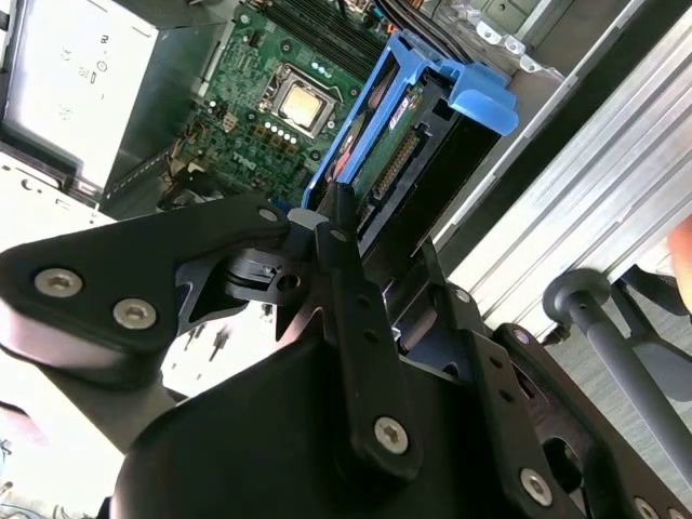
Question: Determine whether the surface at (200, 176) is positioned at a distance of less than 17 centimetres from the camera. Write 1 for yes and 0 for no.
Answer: 0

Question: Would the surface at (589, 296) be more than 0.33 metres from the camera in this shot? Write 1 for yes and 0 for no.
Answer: 1

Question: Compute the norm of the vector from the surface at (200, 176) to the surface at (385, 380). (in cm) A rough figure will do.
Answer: Roughly 37 centimetres in a straight line.

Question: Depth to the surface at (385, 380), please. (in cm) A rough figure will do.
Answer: It's about 8 centimetres away.

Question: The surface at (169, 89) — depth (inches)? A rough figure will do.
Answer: 14 inches from the camera.

